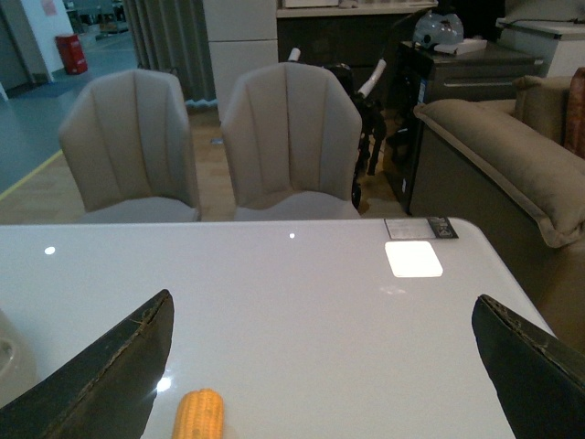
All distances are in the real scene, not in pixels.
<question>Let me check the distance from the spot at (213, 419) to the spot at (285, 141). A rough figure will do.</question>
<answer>91 cm</answer>
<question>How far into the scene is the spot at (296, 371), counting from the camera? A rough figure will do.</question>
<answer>48 cm</answer>
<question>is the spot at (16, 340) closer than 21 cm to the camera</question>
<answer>no</answer>
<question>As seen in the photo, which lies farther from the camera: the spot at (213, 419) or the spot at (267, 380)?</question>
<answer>the spot at (267, 380)</answer>
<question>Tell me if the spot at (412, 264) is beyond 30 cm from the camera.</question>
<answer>yes</answer>
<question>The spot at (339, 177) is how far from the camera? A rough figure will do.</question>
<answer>118 cm</answer>
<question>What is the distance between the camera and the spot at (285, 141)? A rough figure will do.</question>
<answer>116 cm</answer>
